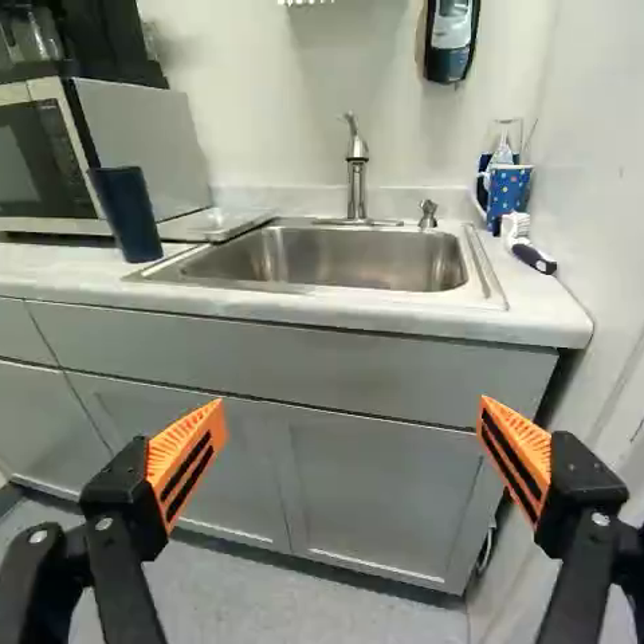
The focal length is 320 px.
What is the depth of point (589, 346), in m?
0.41
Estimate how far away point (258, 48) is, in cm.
83.6
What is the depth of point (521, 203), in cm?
74.7
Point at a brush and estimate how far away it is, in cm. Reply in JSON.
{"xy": [531, 250], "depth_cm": 58.1}
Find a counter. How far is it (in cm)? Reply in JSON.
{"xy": [28, 269], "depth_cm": 62.9}
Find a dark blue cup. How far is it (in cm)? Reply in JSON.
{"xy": [125, 216], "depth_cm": 59.4}
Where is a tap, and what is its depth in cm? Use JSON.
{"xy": [356, 173], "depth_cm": 80.6}
